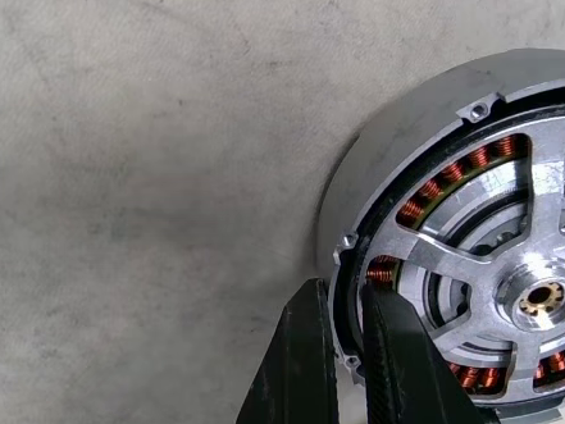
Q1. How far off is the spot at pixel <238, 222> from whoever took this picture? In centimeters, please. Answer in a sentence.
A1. In this image, the depth of the spot at pixel <238, 222> is roughly 11.6 cm.

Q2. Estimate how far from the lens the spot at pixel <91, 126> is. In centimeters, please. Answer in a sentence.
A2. Measured from the camera, the spot at pixel <91, 126> is 9.8 cm away.

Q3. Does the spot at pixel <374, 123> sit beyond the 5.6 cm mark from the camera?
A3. Yes.

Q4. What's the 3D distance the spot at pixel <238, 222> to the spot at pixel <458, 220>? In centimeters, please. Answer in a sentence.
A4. A straight line from the spot at pixel <238, 222> to the spot at pixel <458, 220> would be 4.8 cm long.

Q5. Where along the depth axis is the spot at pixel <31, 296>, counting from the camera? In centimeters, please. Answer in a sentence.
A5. The spot at pixel <31, 296> lies at roughly 10.6 cm from the camera.

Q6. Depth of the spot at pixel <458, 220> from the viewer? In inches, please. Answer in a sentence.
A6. In this image, the depth of the spot at pixel <458, 220> is roughly 4.0 in.

